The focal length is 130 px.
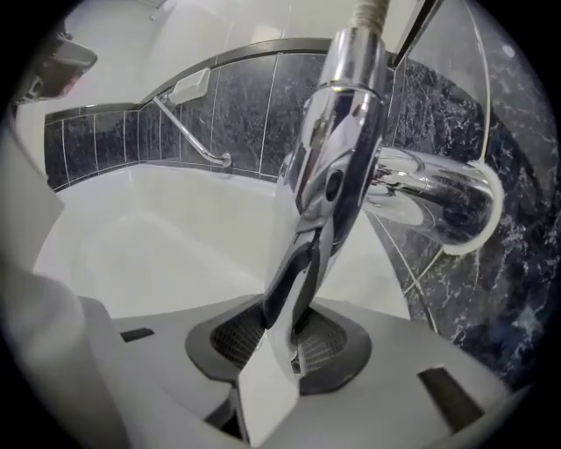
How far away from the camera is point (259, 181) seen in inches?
17.02

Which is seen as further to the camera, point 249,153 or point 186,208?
point 186,208

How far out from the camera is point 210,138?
1.382 ft

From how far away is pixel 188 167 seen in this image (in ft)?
1.711

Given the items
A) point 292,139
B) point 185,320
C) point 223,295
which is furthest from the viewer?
point 223,295

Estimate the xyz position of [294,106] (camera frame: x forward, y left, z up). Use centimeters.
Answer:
(29.7, -3.4, 34.3)

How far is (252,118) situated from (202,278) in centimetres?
57.6

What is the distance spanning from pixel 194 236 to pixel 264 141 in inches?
18.81

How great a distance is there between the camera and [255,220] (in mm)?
418

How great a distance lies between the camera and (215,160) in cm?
39.3

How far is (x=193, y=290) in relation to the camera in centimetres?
39.4

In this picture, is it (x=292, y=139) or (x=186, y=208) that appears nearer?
(x=292, y=139)

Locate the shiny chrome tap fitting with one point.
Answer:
[337, 157]

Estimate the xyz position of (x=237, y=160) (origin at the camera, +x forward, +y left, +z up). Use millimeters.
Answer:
(431, 164, 239)

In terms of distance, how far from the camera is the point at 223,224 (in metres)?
0.467

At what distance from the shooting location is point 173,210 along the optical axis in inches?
21.82

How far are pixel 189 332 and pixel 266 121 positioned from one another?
0.476 meters

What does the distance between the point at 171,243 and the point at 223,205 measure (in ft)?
1.140
